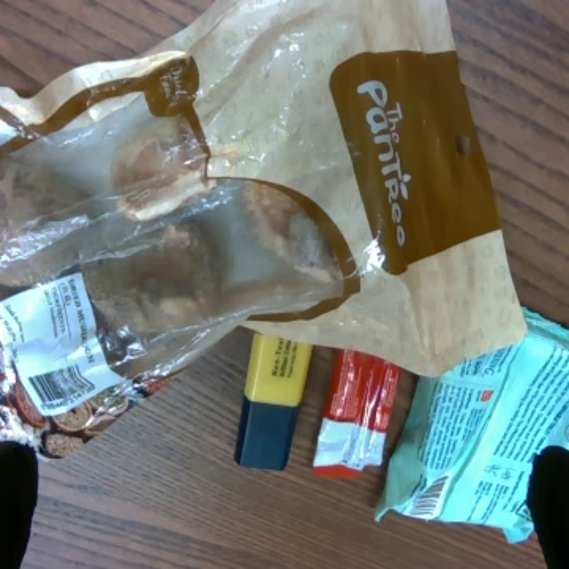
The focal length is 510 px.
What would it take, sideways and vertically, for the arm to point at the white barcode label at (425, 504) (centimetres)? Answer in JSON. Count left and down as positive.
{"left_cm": -6.4, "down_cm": 11.9}

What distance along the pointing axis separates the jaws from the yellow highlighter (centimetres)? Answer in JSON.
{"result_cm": 10.8}

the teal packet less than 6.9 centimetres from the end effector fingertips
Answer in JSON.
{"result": false}

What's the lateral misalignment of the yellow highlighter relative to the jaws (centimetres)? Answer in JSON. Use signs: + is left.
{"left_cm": 0.4}

